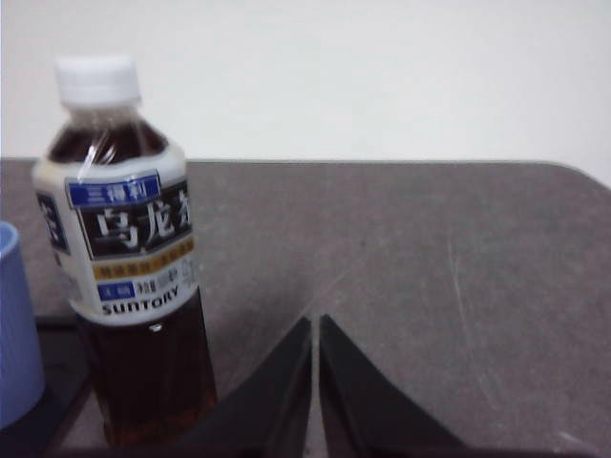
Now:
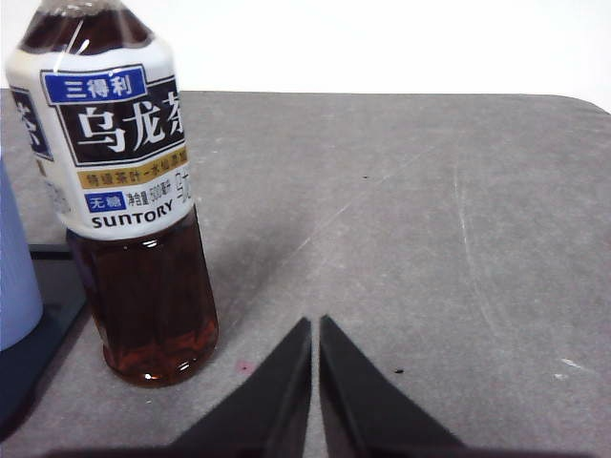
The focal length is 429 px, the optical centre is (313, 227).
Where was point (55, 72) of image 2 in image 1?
[79, 179]
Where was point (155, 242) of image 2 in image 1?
[160, 325]
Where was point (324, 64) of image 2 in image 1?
[321, 134]
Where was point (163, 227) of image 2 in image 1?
[169, 312]
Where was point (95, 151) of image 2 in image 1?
[110, 246]
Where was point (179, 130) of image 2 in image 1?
[187, 221]
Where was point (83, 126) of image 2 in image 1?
[100, 225]
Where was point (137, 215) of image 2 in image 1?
[145, 302]
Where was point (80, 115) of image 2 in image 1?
[98, 216]
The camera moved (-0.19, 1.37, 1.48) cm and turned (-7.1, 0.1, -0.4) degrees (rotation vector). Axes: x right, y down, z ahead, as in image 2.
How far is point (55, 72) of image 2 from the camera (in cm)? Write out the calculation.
Match in image 1: (79, 179)
Lens distortion: small
With the camera's turn undone = (79, 179) rotated by (7.1, -0.1, 0.4) degrees = (73, 122)
Shift in y = 122 - 72 = 50 px
Pixels from centre = 122 - 227 = -105 px
Depth = (focal length * move down - pixels from centre * move ahead) / shift = (429 * 1.37 - (-105) * 1.48) / 50 = (587.73 - (-155.4)) / 50 = 743.13 / 50 = 14.9 cm
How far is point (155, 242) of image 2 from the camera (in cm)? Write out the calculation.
Match in image 1: (160, 325)
Lens distortion: small
With the camera's turn undone = (160, 325) rotated by (7.1, -0.1, 0.4) degrees = (162, 269)
Shift in y = 269 - 242 = 27 px
Pixels from centre = 269 - 227 = 42 px
Depth = (focal length * move down - pixels from centre * move ahead) / shift = (429 * 1.37 - 42 * 1.48) / 27 = (587.73 - 62.16) / 27 = 525.57 / 27 = 19.5 cm
